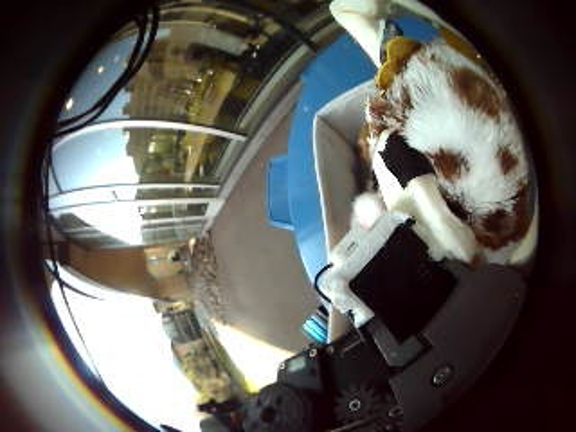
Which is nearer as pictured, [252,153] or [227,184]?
[252,153]

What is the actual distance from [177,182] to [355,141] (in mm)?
2423

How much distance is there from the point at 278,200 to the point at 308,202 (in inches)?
22.54

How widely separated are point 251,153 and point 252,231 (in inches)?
44.19

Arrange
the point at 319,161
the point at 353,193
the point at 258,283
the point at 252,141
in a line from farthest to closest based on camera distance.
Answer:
the point at 258,283 > the point at 252,141 > the point at 353,193 > the point at 319,161

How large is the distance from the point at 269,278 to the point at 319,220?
70.93 inches

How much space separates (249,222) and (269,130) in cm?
133.8

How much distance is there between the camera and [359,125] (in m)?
0.151

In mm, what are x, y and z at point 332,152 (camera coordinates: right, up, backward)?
(55, 73, -154)

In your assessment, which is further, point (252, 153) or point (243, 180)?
point (243, 180)

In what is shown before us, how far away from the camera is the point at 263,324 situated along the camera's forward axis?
2.108 m

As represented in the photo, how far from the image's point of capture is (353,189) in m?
0.190

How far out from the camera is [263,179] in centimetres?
174.5

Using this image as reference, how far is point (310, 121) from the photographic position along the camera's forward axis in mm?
321

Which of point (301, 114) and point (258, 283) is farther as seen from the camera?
point (258, 283)

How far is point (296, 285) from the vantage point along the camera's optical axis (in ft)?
4.863

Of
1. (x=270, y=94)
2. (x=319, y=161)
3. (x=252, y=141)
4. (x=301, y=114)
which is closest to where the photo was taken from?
(x=319, y=161)

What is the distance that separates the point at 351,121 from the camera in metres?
0.145

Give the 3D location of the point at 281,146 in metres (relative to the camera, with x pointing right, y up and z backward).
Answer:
(-0.060, 0.746, -1.469)

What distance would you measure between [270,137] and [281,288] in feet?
6.416

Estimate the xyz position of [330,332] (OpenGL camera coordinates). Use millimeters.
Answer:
(57, -158, -137)

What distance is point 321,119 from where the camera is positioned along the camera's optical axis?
140mm

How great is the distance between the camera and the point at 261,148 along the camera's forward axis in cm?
173.3
